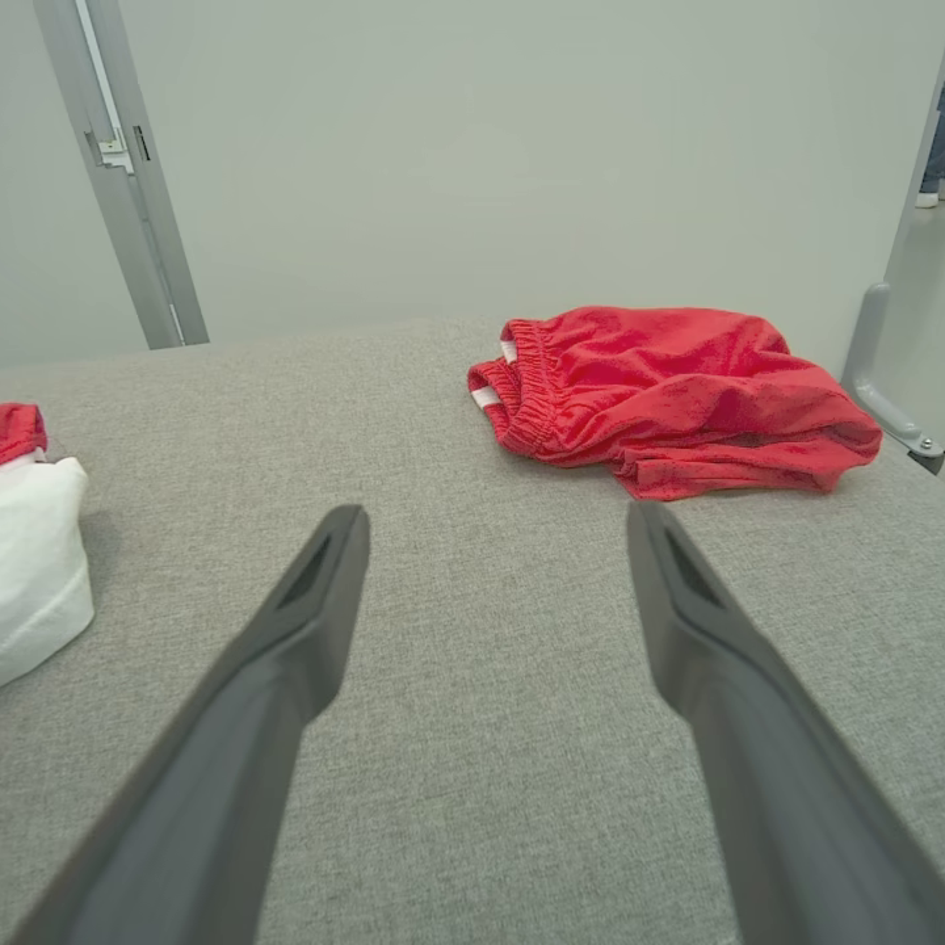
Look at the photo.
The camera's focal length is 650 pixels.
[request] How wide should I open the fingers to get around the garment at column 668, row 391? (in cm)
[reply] about 19 centimetres
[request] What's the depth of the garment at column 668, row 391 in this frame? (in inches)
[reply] about 12 inches
